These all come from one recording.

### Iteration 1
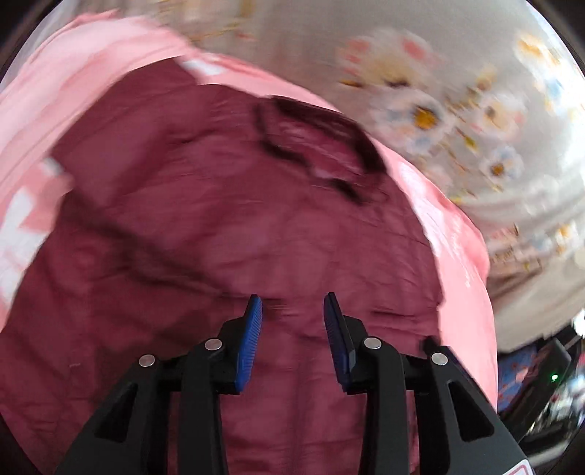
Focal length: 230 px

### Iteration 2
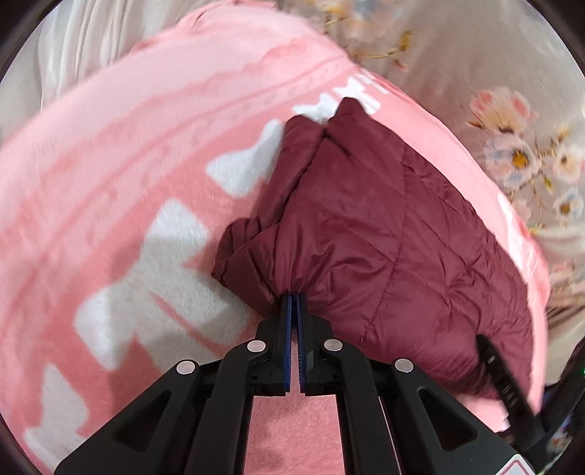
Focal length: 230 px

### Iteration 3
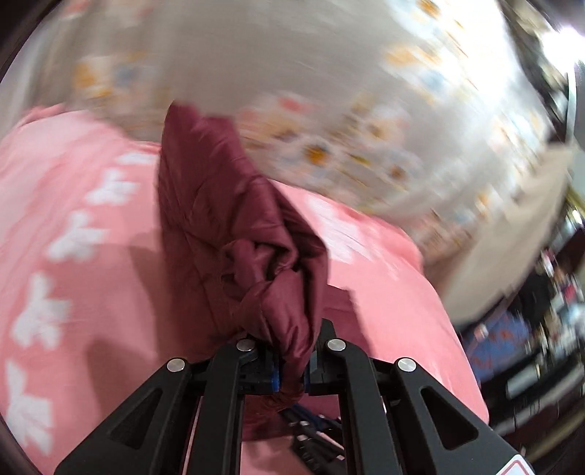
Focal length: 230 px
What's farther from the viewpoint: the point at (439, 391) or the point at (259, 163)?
the point at (259, 163)
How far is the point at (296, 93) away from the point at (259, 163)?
244 mm
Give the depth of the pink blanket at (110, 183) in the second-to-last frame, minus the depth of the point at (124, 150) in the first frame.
-45 mm
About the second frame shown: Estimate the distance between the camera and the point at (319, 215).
132 mm
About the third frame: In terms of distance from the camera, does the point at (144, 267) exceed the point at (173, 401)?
yes
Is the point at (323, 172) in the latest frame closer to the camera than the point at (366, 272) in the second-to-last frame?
no
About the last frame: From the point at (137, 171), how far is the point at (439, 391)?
598 mm
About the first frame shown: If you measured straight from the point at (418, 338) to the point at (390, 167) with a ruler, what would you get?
399 mm
